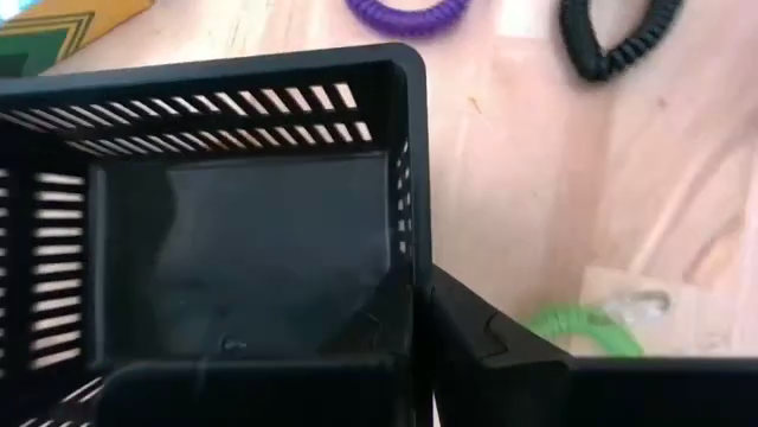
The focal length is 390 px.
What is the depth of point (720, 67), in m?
0.132
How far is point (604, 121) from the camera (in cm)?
13.7
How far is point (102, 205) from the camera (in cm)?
16.0
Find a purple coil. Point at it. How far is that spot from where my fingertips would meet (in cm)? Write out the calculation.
Where the fingertips would meet: at (417, 284), depth ≈ 11.0 cm
Purple coil: at (422, 23), depth ≈ 14.4 cm
Forward = object depth - fingertip depth = 14.4 - 11.0 = 3.4 cm
Right of the fingertips ≈ 0.5 cm
Down from the fingertips ≈ -9.2 cm
Distance = sqrt(forward^2 + right^2 + down^2) = sqrt(3.4^2 + 0.5^2 + (-9.2)^2) = 9.8 cm
